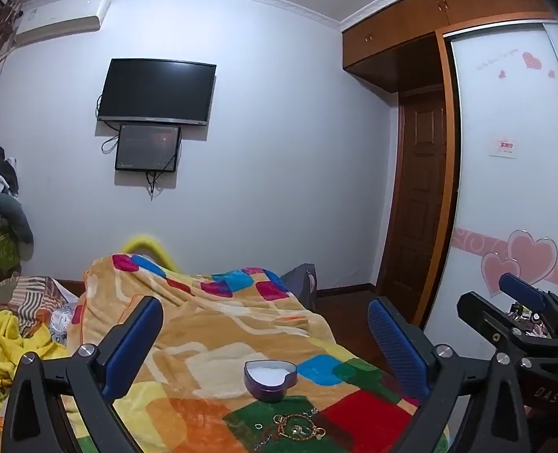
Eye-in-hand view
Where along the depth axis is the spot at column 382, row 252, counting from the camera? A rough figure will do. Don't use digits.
seven feet
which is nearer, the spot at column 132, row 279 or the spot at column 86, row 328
the spot at column 86, row 328
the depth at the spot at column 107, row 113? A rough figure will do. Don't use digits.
four feet
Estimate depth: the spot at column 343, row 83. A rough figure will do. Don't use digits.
six feet
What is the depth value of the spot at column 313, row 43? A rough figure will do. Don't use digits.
five feet
